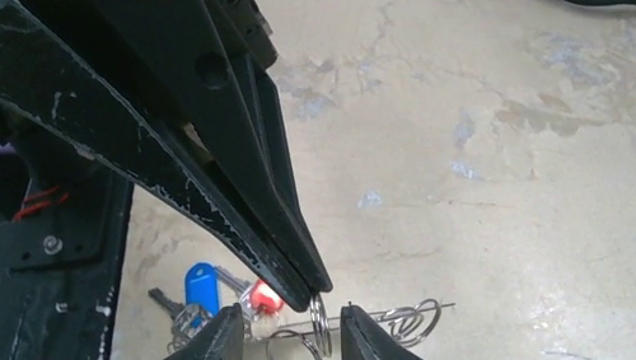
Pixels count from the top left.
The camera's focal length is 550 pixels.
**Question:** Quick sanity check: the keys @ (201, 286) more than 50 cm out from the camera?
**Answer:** No

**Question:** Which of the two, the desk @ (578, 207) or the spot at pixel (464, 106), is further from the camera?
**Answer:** spot at pixel (464, 106)

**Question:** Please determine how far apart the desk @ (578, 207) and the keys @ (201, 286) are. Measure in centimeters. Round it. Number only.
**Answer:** 25

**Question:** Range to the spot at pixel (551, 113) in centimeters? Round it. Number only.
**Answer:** 42

